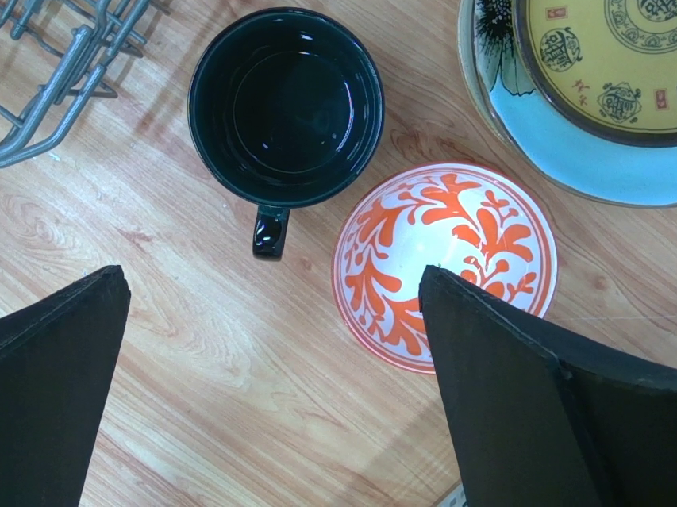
Should a person facing the camera turn left to look at the pale green plate at (608, 174)?
(A) yes
(B) no
(A) yes
Would tapping the yellow patterned plate at (655, 19) from the right move it closer to the middle of the image?
(A) yes
(B) no
(A) yes
